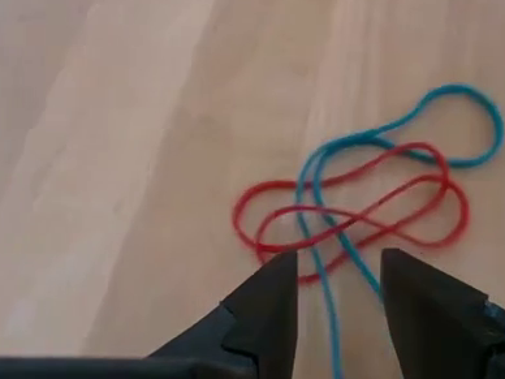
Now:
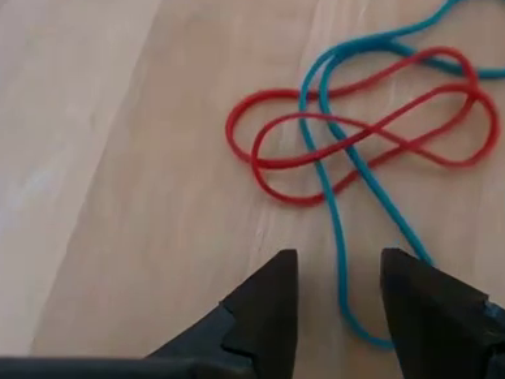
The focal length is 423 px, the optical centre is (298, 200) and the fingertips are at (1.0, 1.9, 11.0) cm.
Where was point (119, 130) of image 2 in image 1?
[140, 217]
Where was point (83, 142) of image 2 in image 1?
[109, 230]
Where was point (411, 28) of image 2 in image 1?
[393, 124]
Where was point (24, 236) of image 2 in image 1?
[55, 315]
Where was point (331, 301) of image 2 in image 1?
[326, 367]
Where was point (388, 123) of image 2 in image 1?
[373, 209]
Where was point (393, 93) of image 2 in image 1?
[378, 182]
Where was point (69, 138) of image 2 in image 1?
[95, 228]
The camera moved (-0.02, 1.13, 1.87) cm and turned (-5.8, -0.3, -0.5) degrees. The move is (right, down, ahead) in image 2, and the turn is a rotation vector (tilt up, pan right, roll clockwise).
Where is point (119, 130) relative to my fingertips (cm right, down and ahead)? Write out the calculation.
Match in image 1: (140, 217)
Lens distortion: small
Corrected for the turn = (140, 217) rotated by (5.8, 0.3, 0.5) degrees = (142, 173)
Disparity in y = 173 − 130 = 43 px
Pixels from centre = 173 − 200 = -27 px
Depth = (focal length × move down − pixels from centre × move ahead) ÷ disparity = (423 × 1.13 − (-27) × 1.87) ÷ 43 = (477.99 − (-50.49)) ÷ 43 = 528.48 ÷ 43 = 12.3 cm
Right of the camera = (x − centre x) × depth ÷ focal length = (119 − 298) × 12.3 ÷ 423 = -5.2 cm
Down from the camera = (y − centre y) × depth ÷ focal length = (130 − 200) × 12.3 ÷ 423 = -2.0 cm
Offset = (right, down, depth) − fingertips = (-5.2, -2.0, 12.3) − (1.0, 1.9, 11.0) = (-6.2, -3.9, 1.3) cm
Between the fingers? no
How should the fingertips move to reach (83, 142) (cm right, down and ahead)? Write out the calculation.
Match in image 1: (109, 230)
Lens distortion: small
Corrected for the turn = (109, 230) rotated by (5.8, 0.3, 0.5) degrees = (112, 185)
Disparity in y = 185 − 142 = 43 px
Pixels from centre = 185 − 200 = -15 px
Depth = (focal length × move down − pixels from centre × move ahead) ÷ disparity = (423 × 1.13 − (-15) × 1.87) ÷ 43 = (477.99 − (-28.05)) ÷ 43 = 506.04 ÷ 43 = 11.8 cm
Right of the camera = (x − centre x) × depth ÷ focal length = (83 − 298) × 11.8 ÷ 423 = -6.0 cm
Down from the camera = (y − centre y) × depth ÷ focal length = (142 − 200) × 11.8 ÷ 423 = -1.6 cm
Offset = (right, down, depth) − fingertips = (-6.0, -1.6, 11.8) − (1.0, 1.9, 11.0) = (-7.0, -3.5, 0.8) cm
Between the fingers? no
